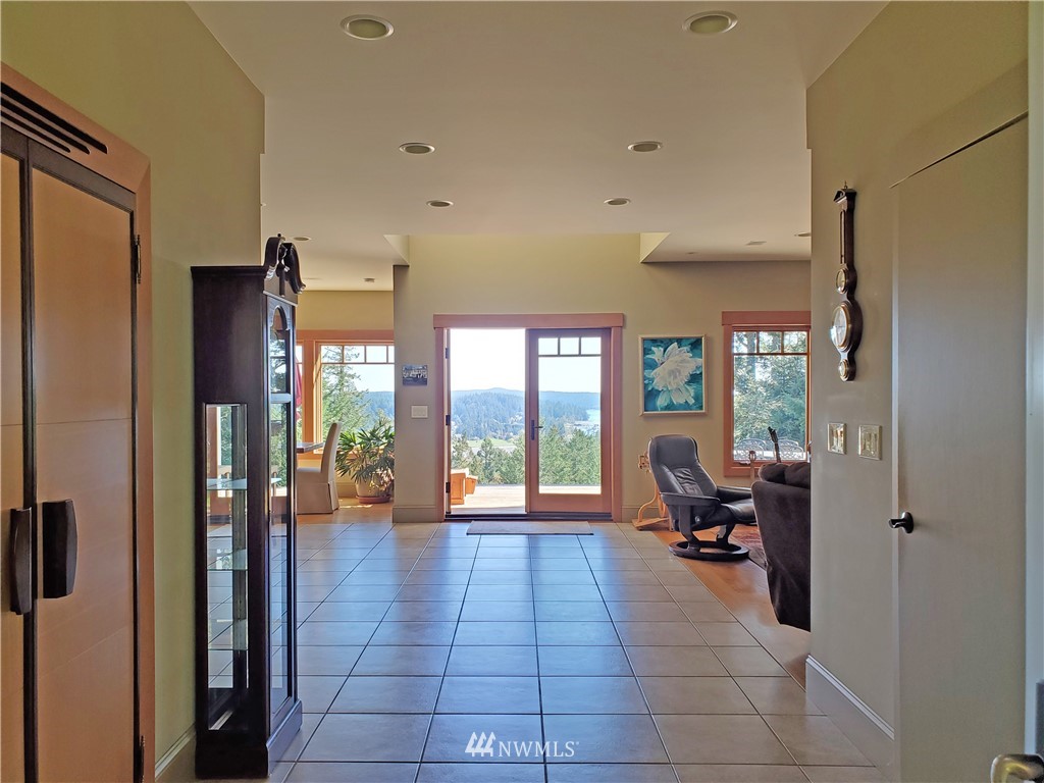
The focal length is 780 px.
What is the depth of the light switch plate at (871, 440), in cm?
297.0
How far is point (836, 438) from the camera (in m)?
3.27
